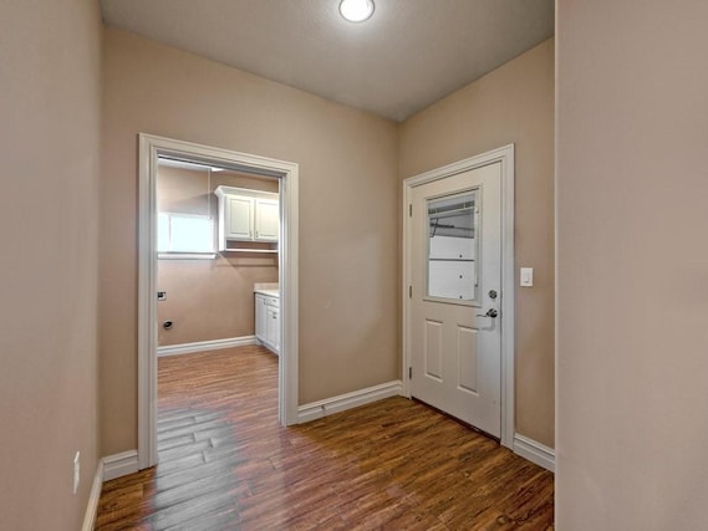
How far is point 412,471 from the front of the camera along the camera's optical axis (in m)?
1.95

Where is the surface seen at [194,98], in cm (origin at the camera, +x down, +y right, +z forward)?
(-115, -110, 212)

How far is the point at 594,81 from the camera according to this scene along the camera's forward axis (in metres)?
1.00

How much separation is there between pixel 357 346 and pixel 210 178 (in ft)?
12.2

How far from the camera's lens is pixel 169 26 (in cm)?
187

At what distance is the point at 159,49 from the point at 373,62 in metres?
1.44

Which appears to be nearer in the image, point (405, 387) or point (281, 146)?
point (281, 146)

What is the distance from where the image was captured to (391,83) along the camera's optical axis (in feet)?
8.22

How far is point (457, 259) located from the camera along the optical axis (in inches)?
103

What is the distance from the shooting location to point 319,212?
8.71 feet

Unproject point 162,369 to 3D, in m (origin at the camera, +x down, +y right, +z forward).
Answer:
(1.28, -2.35, 3.75)

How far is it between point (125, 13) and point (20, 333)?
2.00m

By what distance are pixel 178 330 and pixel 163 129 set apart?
10.9ft

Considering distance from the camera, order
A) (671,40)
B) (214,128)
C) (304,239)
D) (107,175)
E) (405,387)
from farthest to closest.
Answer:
(405,387) → (304,239) → (214,128) → (107,175) → (671,40)

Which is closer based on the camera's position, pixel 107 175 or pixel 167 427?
pixel 107 175

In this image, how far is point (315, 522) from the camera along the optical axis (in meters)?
1.54

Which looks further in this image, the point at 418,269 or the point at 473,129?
the point at 418,269

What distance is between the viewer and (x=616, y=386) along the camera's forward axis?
3.11 feet

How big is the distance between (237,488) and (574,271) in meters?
2.02

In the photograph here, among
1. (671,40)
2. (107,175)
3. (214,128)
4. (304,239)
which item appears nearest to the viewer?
(671,40)

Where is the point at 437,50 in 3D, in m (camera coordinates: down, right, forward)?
(-1.46, 0.56, 2.13)

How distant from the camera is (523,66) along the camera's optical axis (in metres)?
2.16

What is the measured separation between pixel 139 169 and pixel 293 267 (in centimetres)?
120
